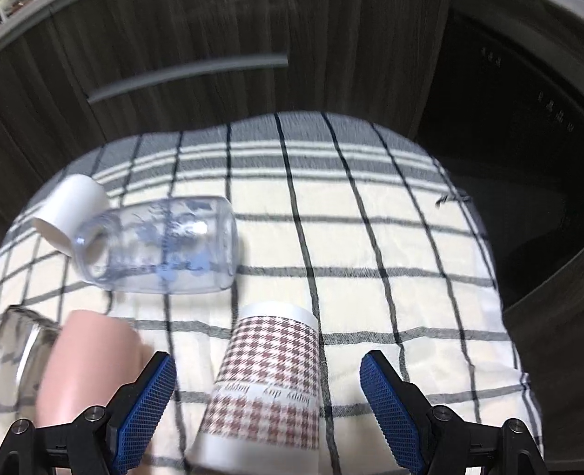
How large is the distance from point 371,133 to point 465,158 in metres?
0.42

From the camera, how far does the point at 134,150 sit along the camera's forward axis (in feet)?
1.06

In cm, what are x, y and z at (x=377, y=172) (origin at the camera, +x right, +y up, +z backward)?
(9.1, 7.0, -29.1)

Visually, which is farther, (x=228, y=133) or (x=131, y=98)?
(x=131, y=98)

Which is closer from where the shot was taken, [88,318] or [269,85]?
[88,318]

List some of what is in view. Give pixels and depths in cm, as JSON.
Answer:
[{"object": "houndstooth paper cup", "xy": [268, 387], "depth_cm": 11.8}, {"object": "pink cup", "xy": [82, 369], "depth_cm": 11.7}, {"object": "cloth", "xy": [403, 257], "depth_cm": 23.1}]

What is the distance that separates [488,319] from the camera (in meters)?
0.20

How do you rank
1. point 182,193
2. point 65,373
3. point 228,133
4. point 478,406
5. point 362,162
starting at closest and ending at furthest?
point 65,373
point 478,406
point 182,193
point 362,162
point 228,133

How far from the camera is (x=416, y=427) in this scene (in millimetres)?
65

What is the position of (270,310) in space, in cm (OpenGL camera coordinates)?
(-1.2, -4.0, -15.2)

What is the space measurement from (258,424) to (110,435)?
6.7 centimetres

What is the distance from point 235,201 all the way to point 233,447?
21.0cm

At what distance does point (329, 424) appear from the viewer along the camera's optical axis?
156 millimetres

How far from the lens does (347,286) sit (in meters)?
0.21

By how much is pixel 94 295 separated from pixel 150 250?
96 mm

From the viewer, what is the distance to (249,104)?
2.498ft

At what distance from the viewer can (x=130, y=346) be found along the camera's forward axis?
150mm

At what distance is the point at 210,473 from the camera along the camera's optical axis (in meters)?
0.13
